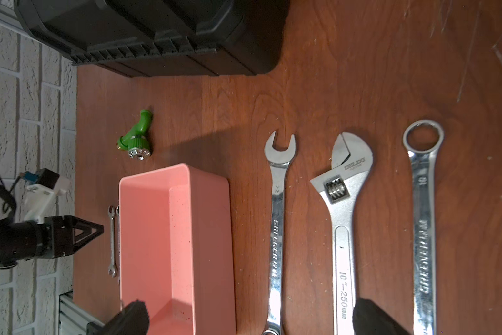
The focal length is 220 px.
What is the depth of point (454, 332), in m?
0.181
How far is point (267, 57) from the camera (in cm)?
25.7
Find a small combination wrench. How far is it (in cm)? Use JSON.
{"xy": [112, 209], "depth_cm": 49.8}
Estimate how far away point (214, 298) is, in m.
0.261
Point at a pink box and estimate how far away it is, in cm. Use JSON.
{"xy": [176, 267], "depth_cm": 37.1}
